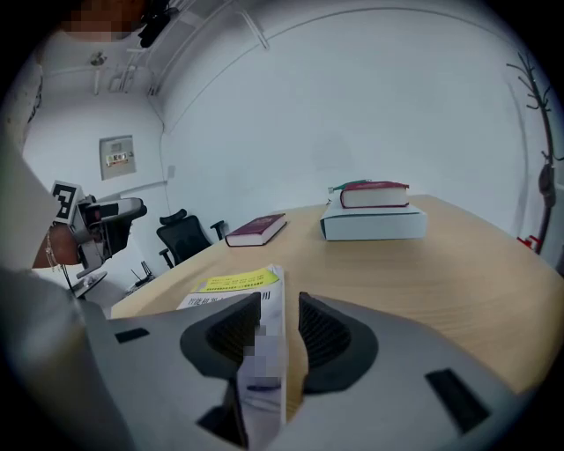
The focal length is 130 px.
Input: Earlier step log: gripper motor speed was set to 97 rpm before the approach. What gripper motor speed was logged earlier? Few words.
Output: 97 rpm
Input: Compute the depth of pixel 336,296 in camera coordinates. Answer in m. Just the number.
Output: 0.165
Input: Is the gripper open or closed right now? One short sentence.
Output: The gripper is open, with a gap between its fingers.
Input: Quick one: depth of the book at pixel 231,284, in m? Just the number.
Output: 0.223
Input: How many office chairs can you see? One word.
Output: One
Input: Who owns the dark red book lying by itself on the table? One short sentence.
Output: I can't tell who owns it from the photo.
